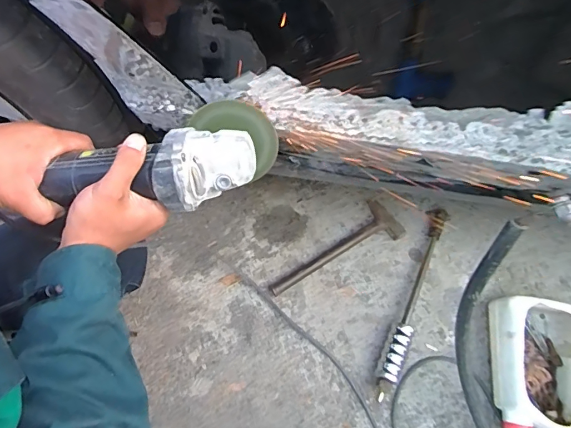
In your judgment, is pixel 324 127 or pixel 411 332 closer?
pixel 324 127

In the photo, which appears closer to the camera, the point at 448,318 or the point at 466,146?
the point at 466,146

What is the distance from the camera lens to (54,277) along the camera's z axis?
0.372 metres

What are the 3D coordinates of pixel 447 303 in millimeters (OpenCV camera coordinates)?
(309, 172, 860)

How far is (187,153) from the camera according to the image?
1.294ft

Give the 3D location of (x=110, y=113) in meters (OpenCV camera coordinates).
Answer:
(-0.218, -0.126, 0.524)

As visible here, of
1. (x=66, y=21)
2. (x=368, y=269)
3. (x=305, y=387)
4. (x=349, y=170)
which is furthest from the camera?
(x=368, y=269)

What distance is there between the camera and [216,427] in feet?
2.446

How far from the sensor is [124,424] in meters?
0.351

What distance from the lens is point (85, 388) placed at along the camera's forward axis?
0.339 m

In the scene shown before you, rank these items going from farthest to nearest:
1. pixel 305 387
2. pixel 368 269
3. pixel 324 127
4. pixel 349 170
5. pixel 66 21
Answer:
pixel 368 269 → pixel 305 387 → pixel 349 170 → pixel 324 127 → pixel 66 21

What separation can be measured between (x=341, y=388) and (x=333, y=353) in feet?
0.196

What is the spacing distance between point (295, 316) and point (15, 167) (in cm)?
57.7

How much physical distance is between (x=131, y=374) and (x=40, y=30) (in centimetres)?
35.9

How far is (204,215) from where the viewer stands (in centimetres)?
90.2

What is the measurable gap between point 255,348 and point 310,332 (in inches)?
4.24

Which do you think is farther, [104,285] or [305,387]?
[305,387]

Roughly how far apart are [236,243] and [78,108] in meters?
0.452

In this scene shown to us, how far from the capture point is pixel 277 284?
844 mm

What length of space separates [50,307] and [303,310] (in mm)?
544

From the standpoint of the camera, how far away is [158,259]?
85.4 centimetres

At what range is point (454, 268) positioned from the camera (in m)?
0.894

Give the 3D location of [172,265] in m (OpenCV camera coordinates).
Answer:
(-0.228, 0.104, 0.852)
